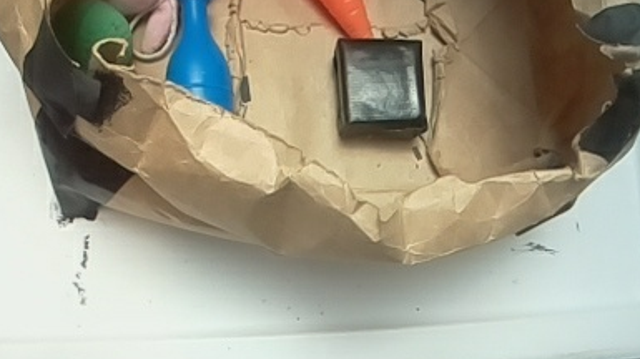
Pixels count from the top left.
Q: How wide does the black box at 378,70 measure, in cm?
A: About 4.1 centimeters.
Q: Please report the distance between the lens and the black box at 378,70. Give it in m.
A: 0.267 meters, roughly.
